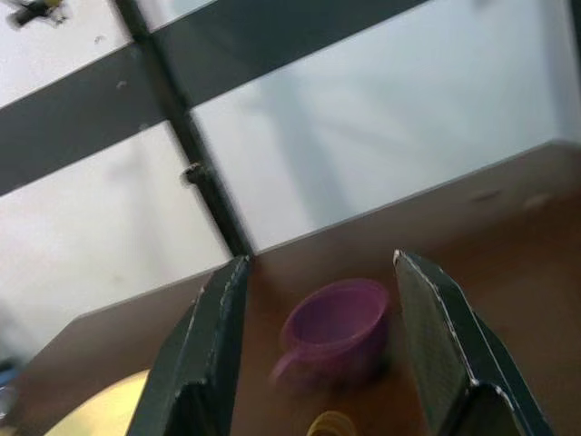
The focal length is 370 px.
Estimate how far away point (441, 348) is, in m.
0.077
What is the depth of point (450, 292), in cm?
8.1
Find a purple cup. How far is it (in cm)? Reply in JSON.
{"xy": [318, 354], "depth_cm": 27.1}
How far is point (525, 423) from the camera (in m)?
0.060
